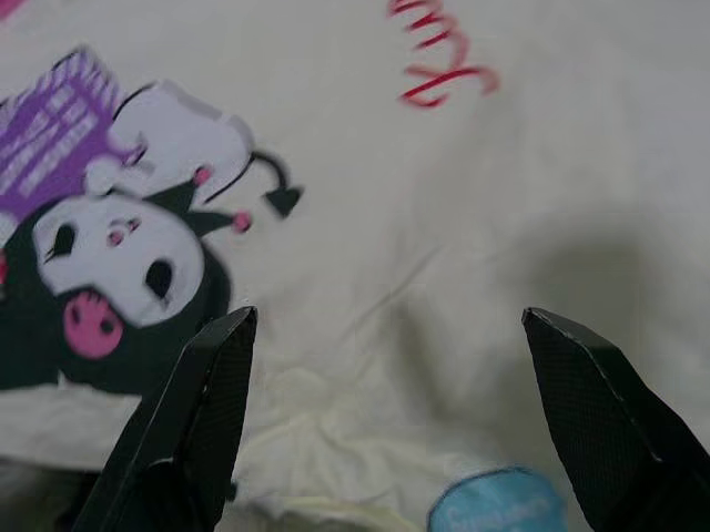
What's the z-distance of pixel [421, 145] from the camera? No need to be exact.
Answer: ~22 centimeters.
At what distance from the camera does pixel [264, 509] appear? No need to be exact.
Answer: ~23 centimeters.
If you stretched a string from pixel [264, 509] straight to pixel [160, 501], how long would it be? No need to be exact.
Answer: ~19 centimeters.
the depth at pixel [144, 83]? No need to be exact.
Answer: ~25 centimeters.
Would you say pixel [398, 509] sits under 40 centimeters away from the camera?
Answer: Yes.
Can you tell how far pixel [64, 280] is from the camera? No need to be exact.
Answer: ~26 centimeters.
